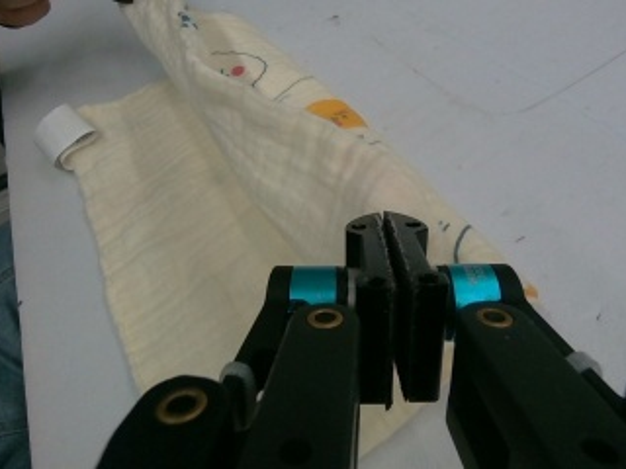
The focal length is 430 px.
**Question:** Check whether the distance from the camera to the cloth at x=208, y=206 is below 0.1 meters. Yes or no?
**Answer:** no

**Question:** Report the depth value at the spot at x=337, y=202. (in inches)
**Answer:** approx. 7.1 inches

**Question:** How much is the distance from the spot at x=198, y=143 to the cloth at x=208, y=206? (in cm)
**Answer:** approx. 5.4 centimeters

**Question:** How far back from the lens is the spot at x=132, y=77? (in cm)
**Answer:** approx. 33.9 centimeters

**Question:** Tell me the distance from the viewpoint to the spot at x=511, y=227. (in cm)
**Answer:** approx. 18.3 centimeters

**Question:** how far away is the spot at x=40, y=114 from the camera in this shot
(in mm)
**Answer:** approx. 345 millimeters

